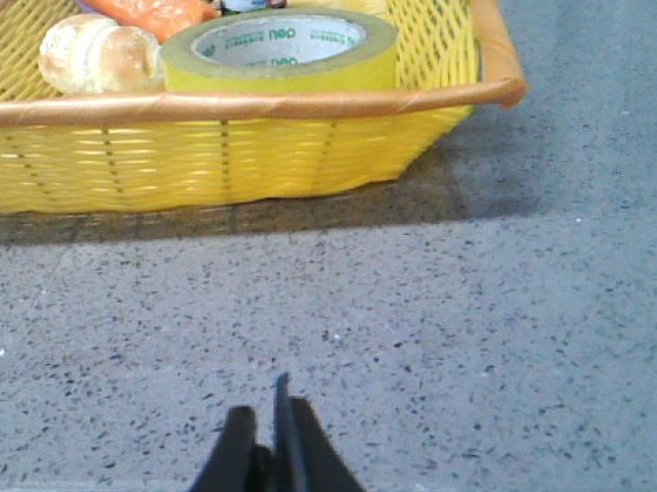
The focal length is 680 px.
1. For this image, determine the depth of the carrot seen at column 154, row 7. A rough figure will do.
43 centimetres
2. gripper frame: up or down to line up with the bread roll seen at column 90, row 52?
up
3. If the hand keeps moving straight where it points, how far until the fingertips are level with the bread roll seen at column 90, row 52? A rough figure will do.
30 centimetres
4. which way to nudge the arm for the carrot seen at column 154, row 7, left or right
left
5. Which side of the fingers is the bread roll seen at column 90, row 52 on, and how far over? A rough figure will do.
left: 10 centimetres
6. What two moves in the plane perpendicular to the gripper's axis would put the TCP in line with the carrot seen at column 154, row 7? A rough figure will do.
left: 7 centimetres / up: 8 centimetres
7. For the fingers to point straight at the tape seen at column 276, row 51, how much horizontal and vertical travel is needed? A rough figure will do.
right: 0 centimetres / up: 5 centimetres
